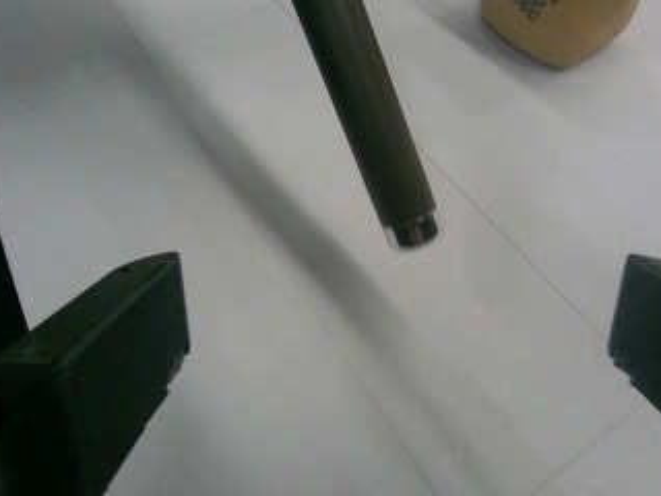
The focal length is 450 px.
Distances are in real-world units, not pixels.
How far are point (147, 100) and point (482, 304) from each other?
218 mm

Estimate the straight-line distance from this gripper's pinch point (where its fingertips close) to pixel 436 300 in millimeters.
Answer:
89

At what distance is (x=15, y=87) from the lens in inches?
11.02

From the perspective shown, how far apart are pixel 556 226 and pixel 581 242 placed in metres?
0.013

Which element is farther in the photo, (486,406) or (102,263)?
(102,263)

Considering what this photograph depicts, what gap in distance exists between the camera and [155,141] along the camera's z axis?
0.822 ft

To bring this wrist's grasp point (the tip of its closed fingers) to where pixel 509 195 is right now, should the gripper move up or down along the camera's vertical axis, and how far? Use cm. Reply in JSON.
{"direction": "up", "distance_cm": 3.2}

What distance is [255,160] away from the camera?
23.8cm

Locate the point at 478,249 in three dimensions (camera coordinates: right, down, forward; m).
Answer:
(0.068, 0.000, 0.203)

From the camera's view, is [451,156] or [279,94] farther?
[279,94]

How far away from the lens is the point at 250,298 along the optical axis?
0.202 m

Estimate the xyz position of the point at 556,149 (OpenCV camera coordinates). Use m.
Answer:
(0.117, -0.051, 0.225)

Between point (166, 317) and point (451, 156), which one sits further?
point (451, 156)

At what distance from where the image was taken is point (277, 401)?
18.0 centimetres

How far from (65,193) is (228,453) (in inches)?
6.26

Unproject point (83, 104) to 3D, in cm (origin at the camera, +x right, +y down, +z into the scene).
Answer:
(-14.3, -8.4, 26.9)

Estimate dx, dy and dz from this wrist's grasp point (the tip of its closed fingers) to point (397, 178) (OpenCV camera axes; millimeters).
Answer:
(4, -27, 18)

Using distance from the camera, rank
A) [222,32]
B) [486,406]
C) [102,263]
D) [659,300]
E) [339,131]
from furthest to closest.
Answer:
[222,32] > [339,131] > [102,263] > [486,406] > [659,300]

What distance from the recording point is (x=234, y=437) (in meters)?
0.176

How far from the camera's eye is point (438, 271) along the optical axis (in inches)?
7.85

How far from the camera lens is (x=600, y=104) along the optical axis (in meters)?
0.236

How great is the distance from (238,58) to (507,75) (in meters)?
0.160

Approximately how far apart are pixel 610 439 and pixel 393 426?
0.081m

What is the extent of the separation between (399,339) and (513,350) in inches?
1.84

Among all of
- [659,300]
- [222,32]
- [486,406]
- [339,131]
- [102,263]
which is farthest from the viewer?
[222,32]

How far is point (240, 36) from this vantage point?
0.939 feet

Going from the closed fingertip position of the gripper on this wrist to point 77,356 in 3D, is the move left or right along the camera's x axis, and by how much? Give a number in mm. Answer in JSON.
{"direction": "left", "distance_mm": 50}
